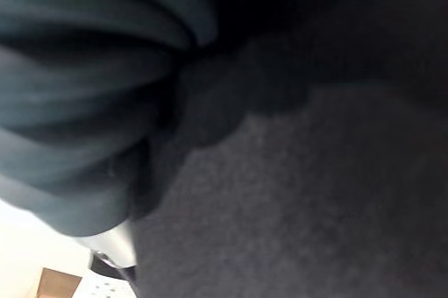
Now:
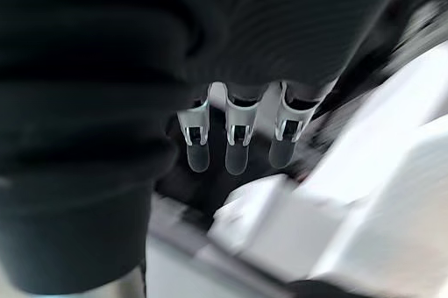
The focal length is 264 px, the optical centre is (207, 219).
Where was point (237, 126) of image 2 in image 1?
moved
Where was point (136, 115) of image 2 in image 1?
on the gripper
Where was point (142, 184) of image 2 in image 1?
on the gripper
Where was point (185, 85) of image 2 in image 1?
on the gripper
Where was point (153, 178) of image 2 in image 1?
on the gripper
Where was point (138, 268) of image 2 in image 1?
on the gripper
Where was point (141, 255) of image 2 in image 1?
on the gripper
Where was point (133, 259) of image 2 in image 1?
on the gripper
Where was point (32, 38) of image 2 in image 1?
on the gripper
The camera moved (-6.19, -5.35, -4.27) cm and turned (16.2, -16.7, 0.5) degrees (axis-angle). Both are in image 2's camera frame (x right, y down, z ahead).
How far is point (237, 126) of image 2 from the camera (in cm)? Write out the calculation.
In image 1: it moved, so can't triangulate
Depth ≈ 16.1 cm
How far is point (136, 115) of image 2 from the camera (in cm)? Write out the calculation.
In image 1: it moves with the camera, so can't triangulate
Depth ≈ 5.3 cm
